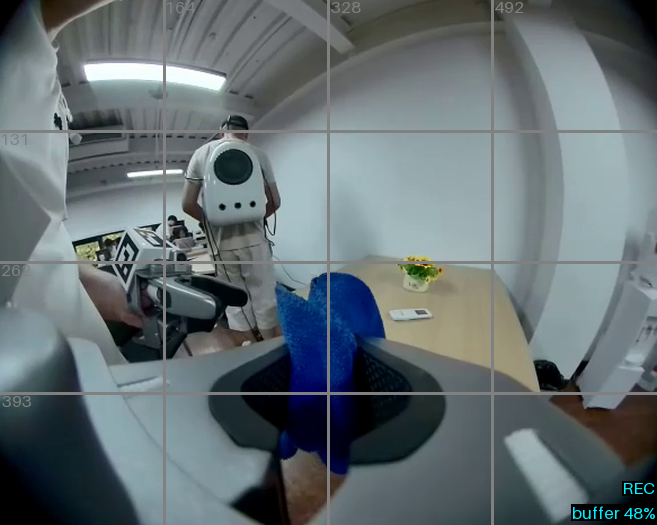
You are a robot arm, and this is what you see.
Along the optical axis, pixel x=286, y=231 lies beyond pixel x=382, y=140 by 961 millimetres.
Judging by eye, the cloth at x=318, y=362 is 84 millimetres from the camera.
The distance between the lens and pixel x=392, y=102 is 973 millimetres.
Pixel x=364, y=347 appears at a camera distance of 89 millimetres.
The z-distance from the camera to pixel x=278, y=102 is 1842 millimetres.
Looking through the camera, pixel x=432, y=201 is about 1025 millimetres away.
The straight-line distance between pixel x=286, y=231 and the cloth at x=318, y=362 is 2114 millimetres.
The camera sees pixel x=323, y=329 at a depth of 91 millimetres.
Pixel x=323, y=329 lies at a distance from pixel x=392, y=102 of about 1647 millimetres.
